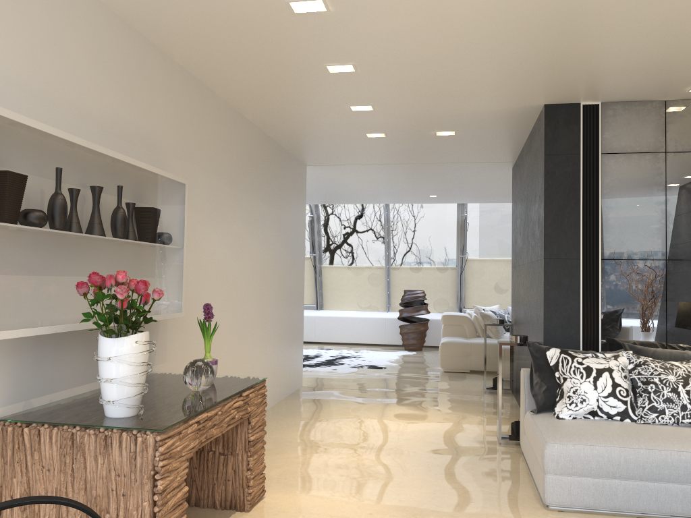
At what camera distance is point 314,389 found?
759 cm

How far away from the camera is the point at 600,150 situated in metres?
4.97

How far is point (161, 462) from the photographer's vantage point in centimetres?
244

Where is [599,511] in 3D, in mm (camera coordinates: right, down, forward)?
(1518, 1510, 3576)

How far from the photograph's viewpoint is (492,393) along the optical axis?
7.51 m

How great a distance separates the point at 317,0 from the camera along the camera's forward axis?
10.7ft

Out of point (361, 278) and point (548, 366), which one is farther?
point (361, 278)

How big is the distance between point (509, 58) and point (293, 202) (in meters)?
3.74

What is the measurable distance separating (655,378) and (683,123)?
2162mm

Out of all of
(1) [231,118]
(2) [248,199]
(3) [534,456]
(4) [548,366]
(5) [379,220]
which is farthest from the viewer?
(5) [379,220]

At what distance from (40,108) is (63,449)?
157 centimetres

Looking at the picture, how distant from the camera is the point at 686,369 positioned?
4.11 m

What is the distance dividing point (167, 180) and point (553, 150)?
317cm

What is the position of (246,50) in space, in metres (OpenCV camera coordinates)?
(-0.66, -1.39, 4.00)

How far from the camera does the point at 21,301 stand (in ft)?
8.17

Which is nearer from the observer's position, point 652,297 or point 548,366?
point 548,366

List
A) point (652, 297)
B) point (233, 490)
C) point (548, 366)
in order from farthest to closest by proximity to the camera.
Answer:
point (652, 297) > point (548, 366) > point (233, 490)

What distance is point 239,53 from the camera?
405 centimetres

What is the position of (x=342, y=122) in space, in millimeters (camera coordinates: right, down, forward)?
(-29, -1313, 5750)

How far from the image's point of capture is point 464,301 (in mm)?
13002

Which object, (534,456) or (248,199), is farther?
(248,199)

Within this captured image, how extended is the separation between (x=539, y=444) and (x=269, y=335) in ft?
11.0

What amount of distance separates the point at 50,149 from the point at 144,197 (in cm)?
83
